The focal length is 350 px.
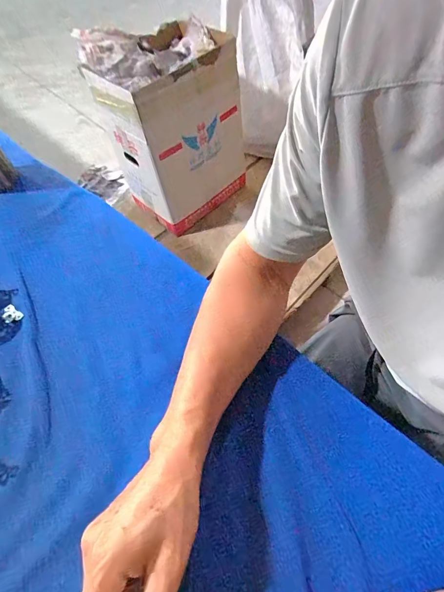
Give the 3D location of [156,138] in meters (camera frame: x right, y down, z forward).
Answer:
(-0.192, -0.466, 1.024)

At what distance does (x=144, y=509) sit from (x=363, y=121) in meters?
0.317

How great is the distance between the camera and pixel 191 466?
285 millimetres

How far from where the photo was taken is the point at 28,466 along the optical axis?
0.357 meters

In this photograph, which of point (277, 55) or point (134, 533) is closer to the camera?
point (134, 533)

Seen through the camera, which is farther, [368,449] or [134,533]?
[368,449]

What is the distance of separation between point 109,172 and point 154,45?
85.6 cm

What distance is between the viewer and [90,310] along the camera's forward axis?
47.3cm

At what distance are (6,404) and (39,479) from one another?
0.094 meters

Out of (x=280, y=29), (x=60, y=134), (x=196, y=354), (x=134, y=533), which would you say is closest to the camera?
(x=134, y=533)

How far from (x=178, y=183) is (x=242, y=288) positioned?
36.71 inches

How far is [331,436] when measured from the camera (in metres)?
0.372

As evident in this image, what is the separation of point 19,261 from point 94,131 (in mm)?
2111

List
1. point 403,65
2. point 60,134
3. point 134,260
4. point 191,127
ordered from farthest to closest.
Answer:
1. point 60,134
2. point 191,127
3. point 134,260
4. point 403,65

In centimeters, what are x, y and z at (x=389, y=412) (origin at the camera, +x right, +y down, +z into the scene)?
(21.0, 14.7, 43.7)

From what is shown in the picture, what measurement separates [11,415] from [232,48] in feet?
3.611

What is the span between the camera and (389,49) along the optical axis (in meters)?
0.203

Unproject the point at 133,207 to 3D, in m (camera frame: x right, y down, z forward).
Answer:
(-0.385, -0.385, 1.509)

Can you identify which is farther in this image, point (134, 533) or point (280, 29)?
point (280, 29)

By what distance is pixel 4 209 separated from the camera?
1.783ft

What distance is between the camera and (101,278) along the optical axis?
49.1cm

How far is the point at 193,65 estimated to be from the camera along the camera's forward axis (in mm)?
936

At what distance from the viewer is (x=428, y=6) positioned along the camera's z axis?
0.609ft
